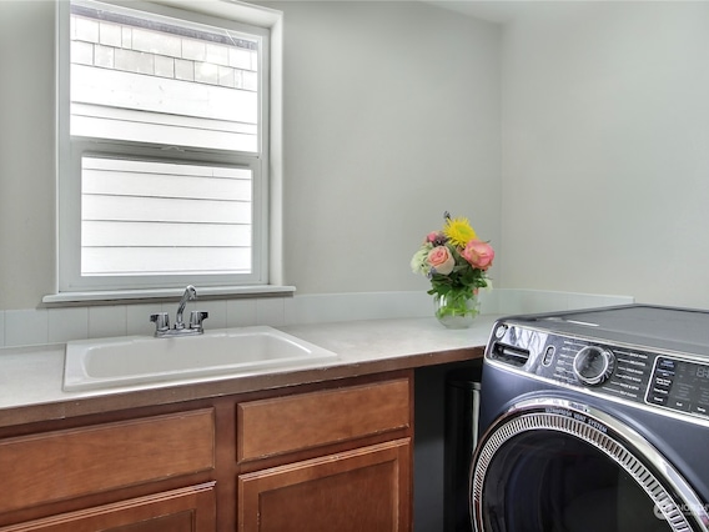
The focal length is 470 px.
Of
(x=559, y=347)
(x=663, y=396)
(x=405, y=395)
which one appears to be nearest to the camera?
(x=663, y=396)

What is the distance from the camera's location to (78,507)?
3.19ft

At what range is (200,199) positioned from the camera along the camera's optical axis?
1879 millimetres

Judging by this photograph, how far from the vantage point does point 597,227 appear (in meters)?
2.00

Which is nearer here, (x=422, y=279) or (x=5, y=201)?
(x=5, y=201)

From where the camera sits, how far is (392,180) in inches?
85.5

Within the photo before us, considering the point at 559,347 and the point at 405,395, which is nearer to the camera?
the point at 559,347

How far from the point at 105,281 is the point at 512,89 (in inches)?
82.7

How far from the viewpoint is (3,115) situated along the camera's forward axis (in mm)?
1478

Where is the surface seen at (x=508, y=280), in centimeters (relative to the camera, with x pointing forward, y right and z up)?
(244, 80, -7)

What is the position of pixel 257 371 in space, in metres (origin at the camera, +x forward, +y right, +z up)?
(1.16, -0.24, -0.26)

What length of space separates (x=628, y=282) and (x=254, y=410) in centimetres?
157

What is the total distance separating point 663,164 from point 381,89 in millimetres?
1179

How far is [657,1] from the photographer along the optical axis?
1.78m

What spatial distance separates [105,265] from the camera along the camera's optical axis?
170 centimetres

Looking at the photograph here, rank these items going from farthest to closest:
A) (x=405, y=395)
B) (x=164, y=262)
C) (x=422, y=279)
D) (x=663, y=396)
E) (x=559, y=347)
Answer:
(x=422, y=279) → (x=164, y=262) → (x=405, y=395) → (x=559, y=347) → (x=663, y=396)

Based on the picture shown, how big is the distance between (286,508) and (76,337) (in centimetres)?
93

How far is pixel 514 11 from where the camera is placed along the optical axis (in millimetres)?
2316

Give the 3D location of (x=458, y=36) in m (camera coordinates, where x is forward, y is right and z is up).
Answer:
(2.34, 0.52, 1.15)

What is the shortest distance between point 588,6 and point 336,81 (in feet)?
3.72

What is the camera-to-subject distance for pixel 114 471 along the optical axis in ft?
3.29

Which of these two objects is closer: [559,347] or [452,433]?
[559,347]

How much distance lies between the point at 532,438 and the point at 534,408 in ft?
0.28
